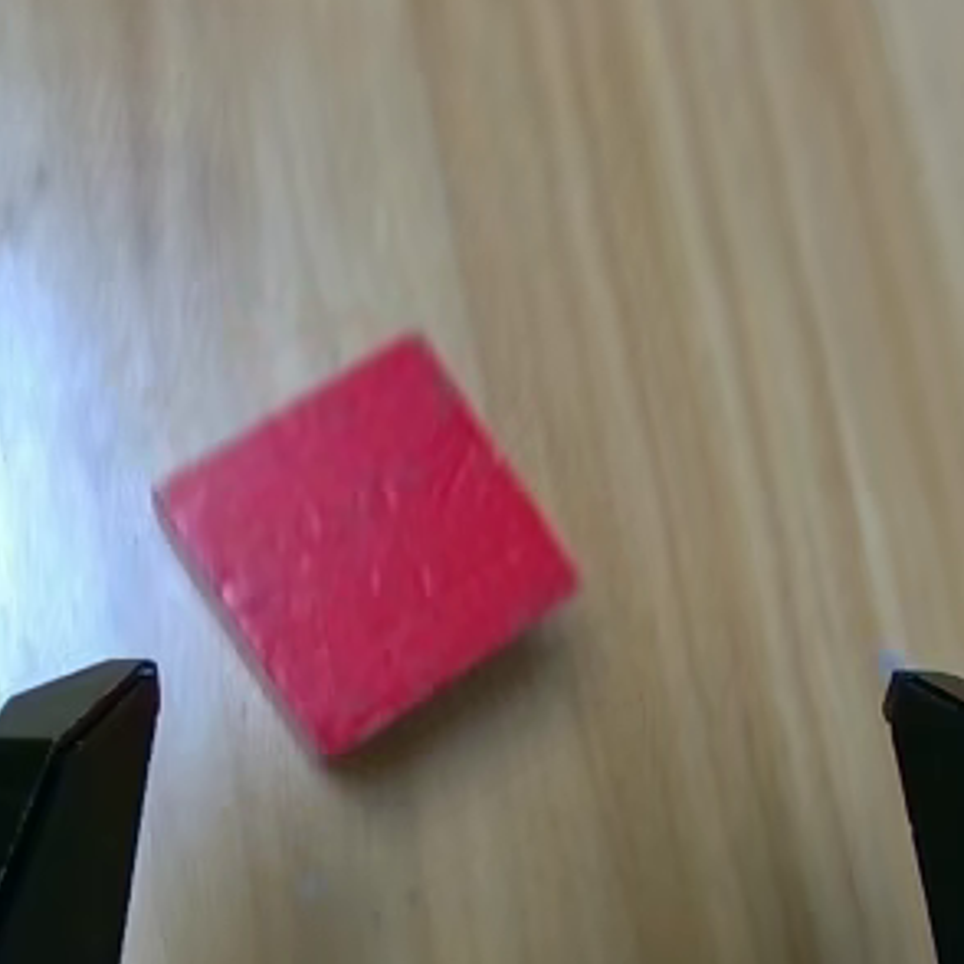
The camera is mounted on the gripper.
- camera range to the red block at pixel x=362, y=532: 16.0 cm.
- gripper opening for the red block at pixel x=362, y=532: 3.9 cm.
